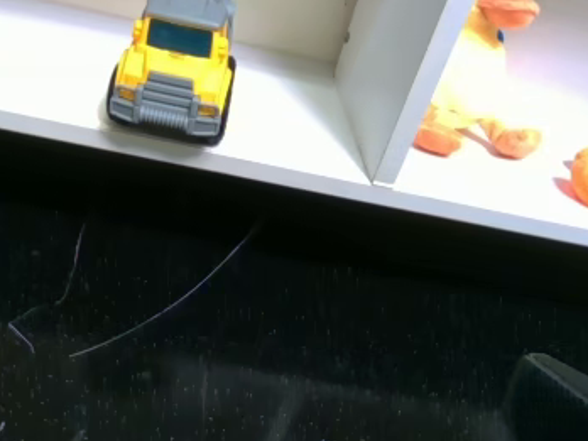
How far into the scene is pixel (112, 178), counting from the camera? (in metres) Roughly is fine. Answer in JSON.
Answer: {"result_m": 0.41}
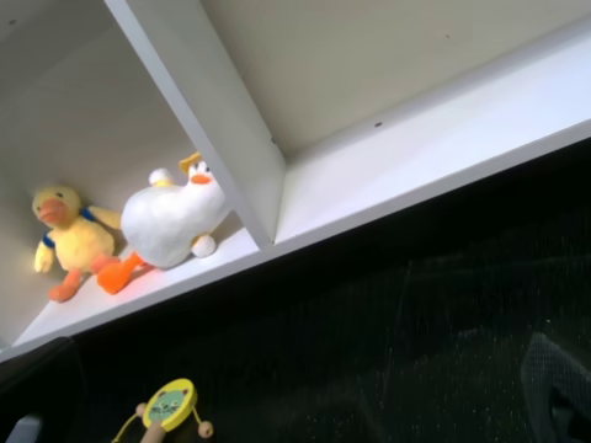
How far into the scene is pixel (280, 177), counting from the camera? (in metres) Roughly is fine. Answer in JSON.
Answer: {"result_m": 0.43}
